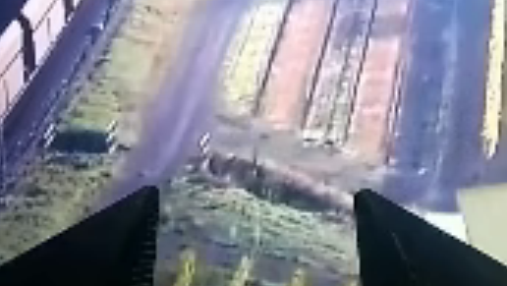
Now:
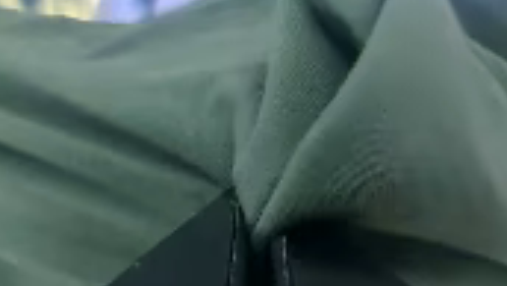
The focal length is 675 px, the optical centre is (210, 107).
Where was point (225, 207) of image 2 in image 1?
on the gripper
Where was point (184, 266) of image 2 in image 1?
on the gripper
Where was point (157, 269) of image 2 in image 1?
on the gripper
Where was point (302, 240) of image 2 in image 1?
on the gripper
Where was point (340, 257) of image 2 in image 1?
on the gripper
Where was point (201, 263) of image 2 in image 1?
on the gripper
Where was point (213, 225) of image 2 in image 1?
on the gripper
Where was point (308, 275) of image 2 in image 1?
on the gripper
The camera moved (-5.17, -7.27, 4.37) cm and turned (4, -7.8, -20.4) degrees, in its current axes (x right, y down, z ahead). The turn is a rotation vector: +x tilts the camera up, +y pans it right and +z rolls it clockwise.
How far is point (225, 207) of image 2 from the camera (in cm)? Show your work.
Same point in image 1: it moves with the camera, so can't triangulate
Estimated depth ~ 15.0 cm
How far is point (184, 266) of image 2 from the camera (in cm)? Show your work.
Same point in image 1: it moves with the camera, so can't triangulate
Estimated depth ~ 11.8 cm
